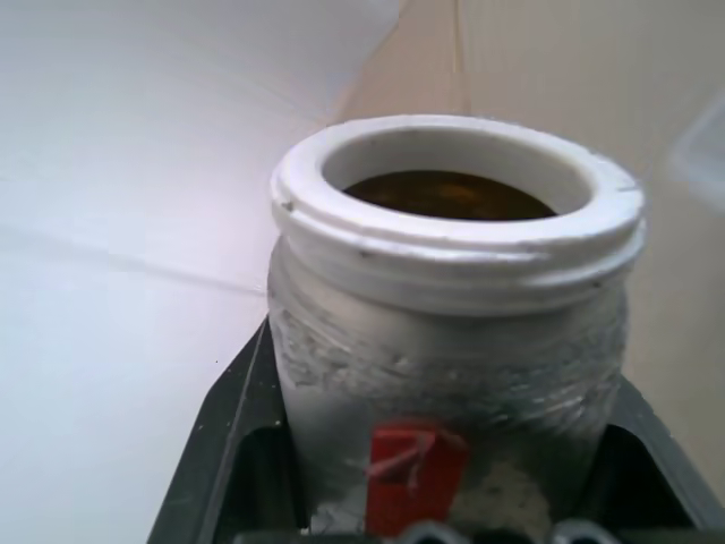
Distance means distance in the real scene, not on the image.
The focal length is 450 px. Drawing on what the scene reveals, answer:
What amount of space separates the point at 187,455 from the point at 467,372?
0.123 ft

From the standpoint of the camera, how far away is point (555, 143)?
6.2cm

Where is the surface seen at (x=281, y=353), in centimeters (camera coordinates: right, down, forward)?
(-1.1, 1.1, 6.1)

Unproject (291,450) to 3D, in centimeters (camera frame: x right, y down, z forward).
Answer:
(-1.0, 2.5, 6.4)

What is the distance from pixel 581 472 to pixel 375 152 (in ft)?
0.18

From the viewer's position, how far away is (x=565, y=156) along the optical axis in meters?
0.06

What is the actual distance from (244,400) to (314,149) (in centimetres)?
3.7

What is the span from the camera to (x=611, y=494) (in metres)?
0.07

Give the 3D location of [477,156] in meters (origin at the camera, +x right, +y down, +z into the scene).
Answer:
(0.017, -0.017, 0.065)

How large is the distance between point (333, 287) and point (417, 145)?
0.083ft

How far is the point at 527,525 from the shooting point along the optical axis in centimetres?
6.2

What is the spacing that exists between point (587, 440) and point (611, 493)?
0.036ft

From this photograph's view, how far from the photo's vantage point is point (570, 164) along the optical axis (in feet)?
0.20

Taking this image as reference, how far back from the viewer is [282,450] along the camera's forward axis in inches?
2.47

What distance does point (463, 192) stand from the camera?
0.07 meters

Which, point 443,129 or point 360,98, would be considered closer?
point 443,129

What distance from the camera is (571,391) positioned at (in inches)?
2.26

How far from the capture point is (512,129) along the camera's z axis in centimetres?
6.3

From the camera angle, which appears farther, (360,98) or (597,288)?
(360,98)

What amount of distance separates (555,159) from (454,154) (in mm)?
14

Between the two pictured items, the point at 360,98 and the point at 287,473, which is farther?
the point at 360,98
